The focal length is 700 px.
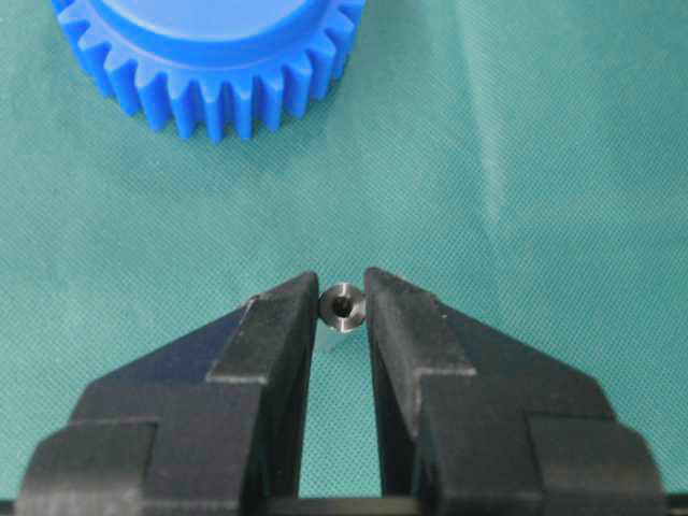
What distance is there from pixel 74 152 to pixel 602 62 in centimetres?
16.8

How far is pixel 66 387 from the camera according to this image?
185mm

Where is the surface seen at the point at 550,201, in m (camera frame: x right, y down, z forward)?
(0.065, -0.021, 0.213)

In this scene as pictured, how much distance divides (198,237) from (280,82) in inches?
1.95

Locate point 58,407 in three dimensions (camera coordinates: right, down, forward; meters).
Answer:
(-0.074, 0.037, 0.184)

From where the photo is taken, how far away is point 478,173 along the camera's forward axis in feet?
0.699

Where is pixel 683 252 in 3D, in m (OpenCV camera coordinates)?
(0.105, -0.005, 0.213)

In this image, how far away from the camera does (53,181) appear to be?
7.73 inches

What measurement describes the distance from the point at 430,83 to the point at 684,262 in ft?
0.311

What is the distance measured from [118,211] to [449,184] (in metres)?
0.097

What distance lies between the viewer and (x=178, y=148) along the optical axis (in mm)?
203

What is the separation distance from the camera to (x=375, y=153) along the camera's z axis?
21.1cm

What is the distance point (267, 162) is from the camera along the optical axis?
0.207 metres

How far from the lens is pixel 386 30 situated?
222 millimetres

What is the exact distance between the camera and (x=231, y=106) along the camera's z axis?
0.623ft

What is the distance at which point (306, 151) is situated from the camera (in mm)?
210

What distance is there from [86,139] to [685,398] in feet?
0.622

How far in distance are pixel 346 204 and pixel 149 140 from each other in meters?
0.060
